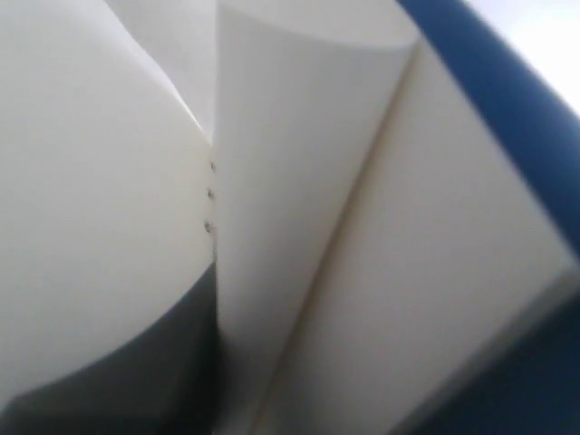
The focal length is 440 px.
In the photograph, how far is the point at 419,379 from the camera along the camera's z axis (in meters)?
0.065

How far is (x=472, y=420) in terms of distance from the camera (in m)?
0.053

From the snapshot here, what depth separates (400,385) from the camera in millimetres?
63

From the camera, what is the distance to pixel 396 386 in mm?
63
